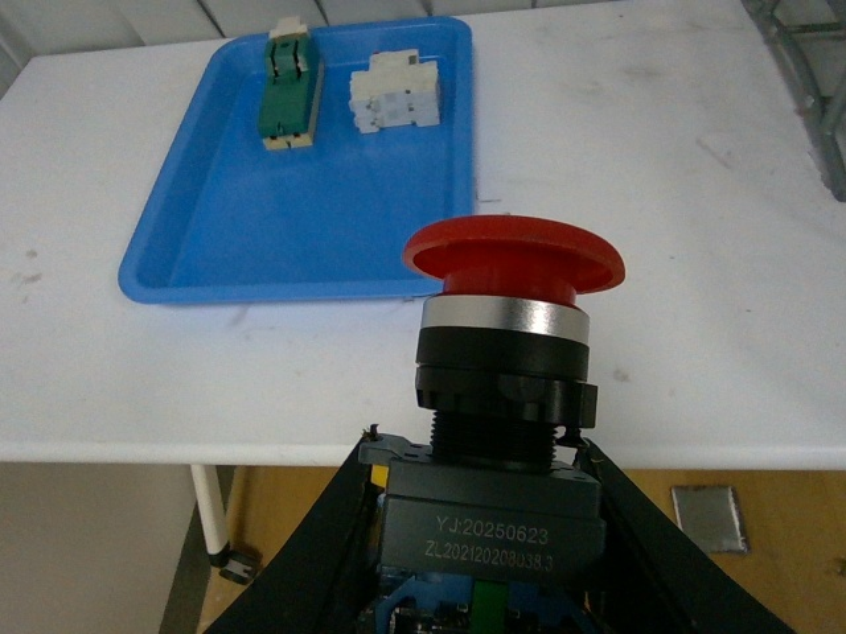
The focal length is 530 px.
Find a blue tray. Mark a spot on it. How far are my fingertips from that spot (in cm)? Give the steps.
Where the fingertips would meet: pixel (468, 435), depth ≈ 10.2 cm
Blue tray: pixel (245, 223), depth ≈ 44.7 cm
Forward = object depth - fingertip depth = 44.7 - 10.2 = 34.5 cm
Right of the fingertips ≈ -15.9 cm
Down from the fingertips ≈ -10.7 cm
Straight-line distance = √(forward² + right² + down²) = √(34.5² + (-15.9)² + (-10.7)²) = 39.5 cm
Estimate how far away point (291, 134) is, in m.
0.469
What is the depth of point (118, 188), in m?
0.494
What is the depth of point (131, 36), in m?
0.590
